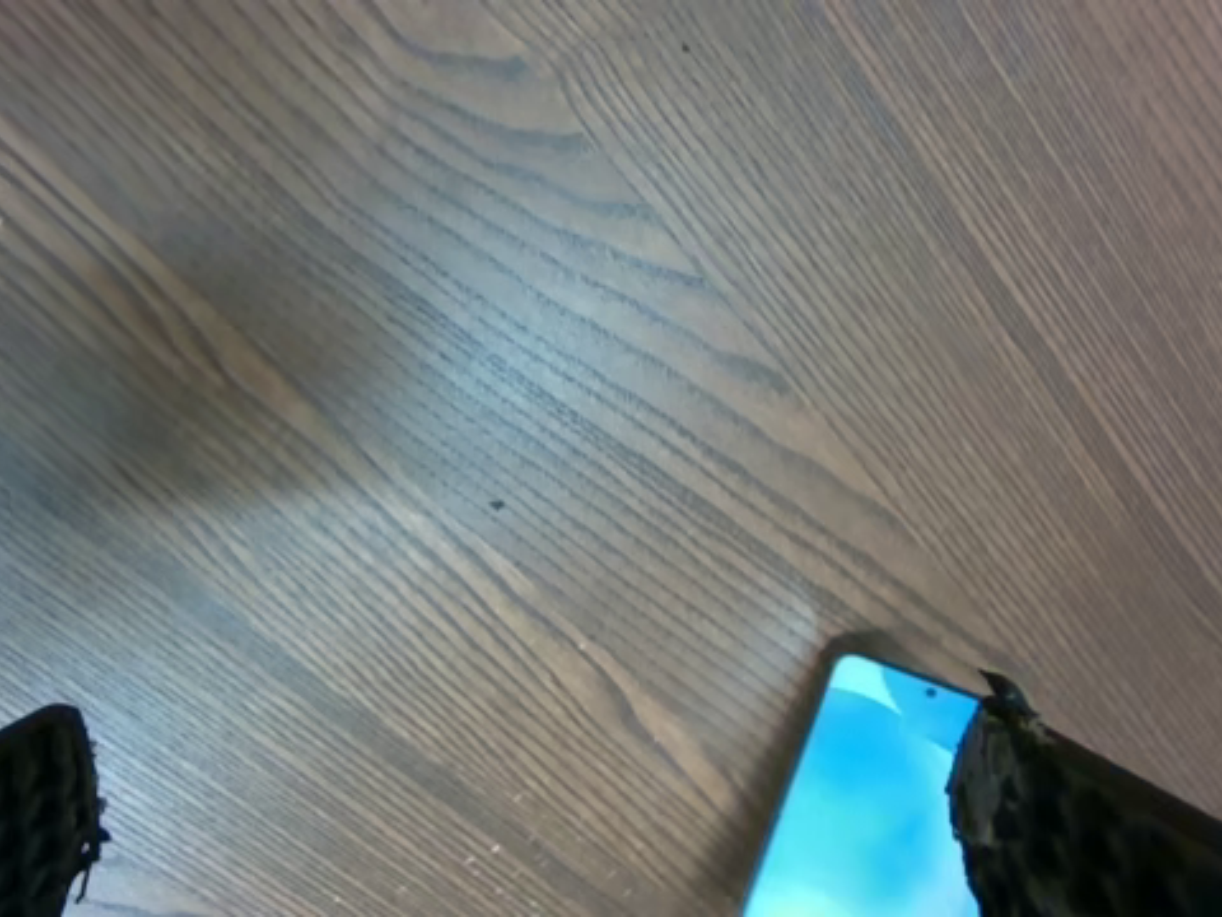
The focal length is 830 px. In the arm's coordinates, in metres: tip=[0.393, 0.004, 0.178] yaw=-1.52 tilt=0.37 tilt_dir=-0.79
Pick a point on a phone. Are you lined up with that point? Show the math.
Phone: pixel (864, 854)
Where the gripper would land: (340, 444)
Offset right in the image ≈ 0.215 m
Offset up in the image ≈ -0.185 m
Image right, in the arm's axes = (cos(yaw), sin(yaw)) = (cos(-1.52), sin(-1.52)) = (0.051, -0.999)
Image up, in the arm's axes = (-sin(yaw), cos(yaw)) = (0.999, 0.051)
Move = offset right × image right + offset up × image up = 0.215 × (0.051, -0.999) + (-0.185) × (0.999, 0.051) = (-0.174, -0.224) m
Target = tip + move = (0.393, 0.004) + (-0.174, -0.224) = (0.219, -0.220) m
Distance to move = √((-0.174)² + (-0.224)²) = 0.284 m
Lined up (within 0.02 m)? 0.284 ≥ 0.02, so no
